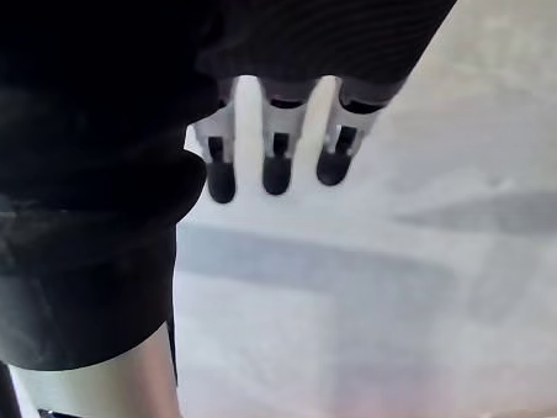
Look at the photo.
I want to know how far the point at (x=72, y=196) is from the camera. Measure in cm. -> 5.4 cm
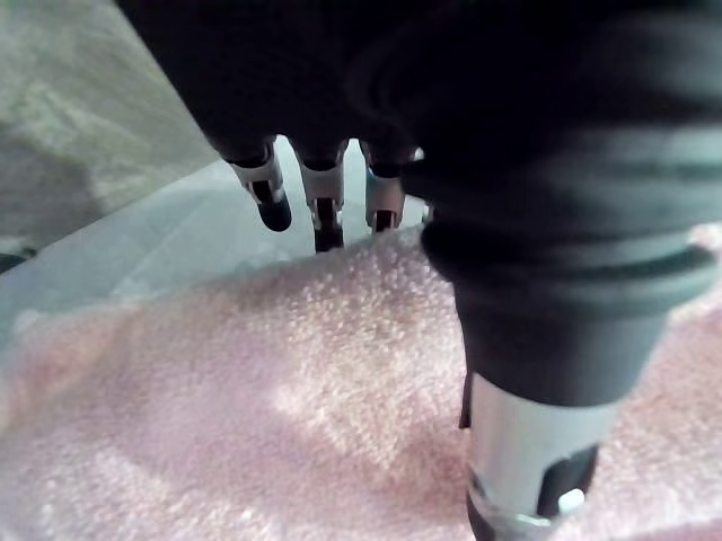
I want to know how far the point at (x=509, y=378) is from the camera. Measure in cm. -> 6.8 cm
